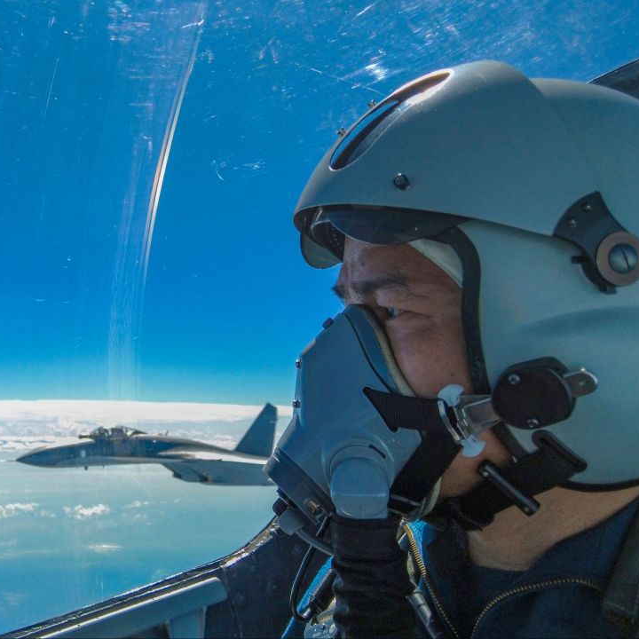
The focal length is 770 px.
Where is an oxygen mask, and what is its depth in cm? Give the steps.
Location: (365, 432)
Endpoints: (296, 532), (403, 377)
Size in pixels = √((403 - 296)² + (532 - 377)²) = 188 px
Physical size ≈ 12.4 cm
Depth = focal length × physical size / size in pixels = 770 × 12.4 / 188 = 50.8 cm
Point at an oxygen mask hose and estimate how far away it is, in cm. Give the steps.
Location: (370, 579)
Endpoints: (361, 520), (379, 635)
Size in pixels = √((379 - 361)² + (635 - 520)²) = 116 px
Physical size ≈ 7.3 cm
Depth = focal length × physical size / size in pixels = 770 × 7.3 / 116 = 48.5 cm
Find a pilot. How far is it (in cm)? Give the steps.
Location: (517, 330)
Endpoints: (477, 635), (554, 80)
Size in pixels = √((554 - 477)² + (635 - 80)²) = 560 px
Physical size ≈ 35.3 cm
Depth = focal length × physical size / size in pixels = 770 × 35.3 / 560 = 48.5 cm
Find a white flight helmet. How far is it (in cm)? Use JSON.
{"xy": [561, 249], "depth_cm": 46.9}
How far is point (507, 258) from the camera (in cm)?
47.4
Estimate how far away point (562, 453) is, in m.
0.478
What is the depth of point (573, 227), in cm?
45.9
